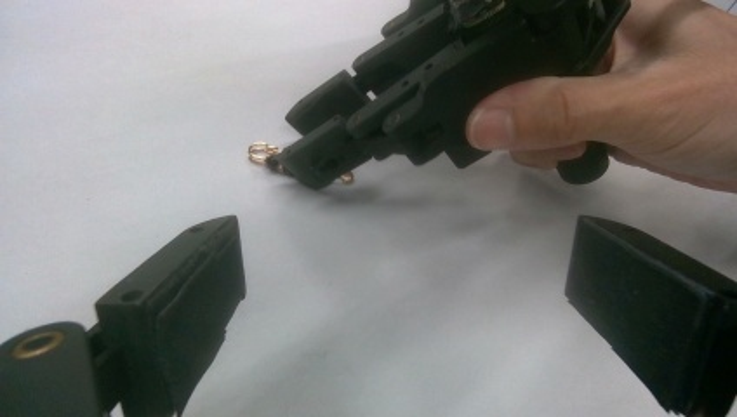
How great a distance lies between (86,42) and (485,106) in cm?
25.6

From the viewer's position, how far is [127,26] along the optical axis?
0.840 feet

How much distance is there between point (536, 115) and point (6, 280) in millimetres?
198

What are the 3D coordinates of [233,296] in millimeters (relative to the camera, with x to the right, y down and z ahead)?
(-32, 21, 90)

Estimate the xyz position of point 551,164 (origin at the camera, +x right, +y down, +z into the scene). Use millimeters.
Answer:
(86, -21, 176)

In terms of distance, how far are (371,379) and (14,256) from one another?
0.473ft

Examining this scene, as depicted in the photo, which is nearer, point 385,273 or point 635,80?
point 635,80

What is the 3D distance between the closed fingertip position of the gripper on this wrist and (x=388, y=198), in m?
0.07

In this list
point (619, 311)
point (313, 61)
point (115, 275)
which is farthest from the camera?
point (313, 61)

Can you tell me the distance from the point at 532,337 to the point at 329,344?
0.267 ft

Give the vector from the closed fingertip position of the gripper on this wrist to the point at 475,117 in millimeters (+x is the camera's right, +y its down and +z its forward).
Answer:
(27, -39, 16)

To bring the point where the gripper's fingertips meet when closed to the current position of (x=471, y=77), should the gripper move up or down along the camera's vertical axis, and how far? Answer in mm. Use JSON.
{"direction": "up", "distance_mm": 51}

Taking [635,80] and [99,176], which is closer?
[635,80]

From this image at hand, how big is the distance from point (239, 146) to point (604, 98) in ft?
0.54

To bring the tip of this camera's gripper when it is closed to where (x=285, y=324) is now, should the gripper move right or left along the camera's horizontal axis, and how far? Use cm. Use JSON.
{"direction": "left", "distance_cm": 4.1}

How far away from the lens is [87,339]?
5.8cm

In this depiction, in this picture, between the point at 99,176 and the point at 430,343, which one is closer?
the point at 430,343

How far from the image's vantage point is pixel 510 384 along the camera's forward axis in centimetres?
13.8

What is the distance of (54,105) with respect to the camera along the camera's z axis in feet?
0.66

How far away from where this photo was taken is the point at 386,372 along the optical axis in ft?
0.44

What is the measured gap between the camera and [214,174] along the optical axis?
7.21 inches

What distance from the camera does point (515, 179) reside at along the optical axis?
0.687 feet

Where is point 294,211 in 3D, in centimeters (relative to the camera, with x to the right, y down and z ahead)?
(-3.4, 0.1, 17.6)

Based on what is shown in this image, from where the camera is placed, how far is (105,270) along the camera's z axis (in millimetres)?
146

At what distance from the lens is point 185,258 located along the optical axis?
72 millimetres

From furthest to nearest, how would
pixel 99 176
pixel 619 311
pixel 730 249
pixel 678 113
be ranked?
pixel 730 249, pixel 99 176, pixel 678 113, pixel 619 311
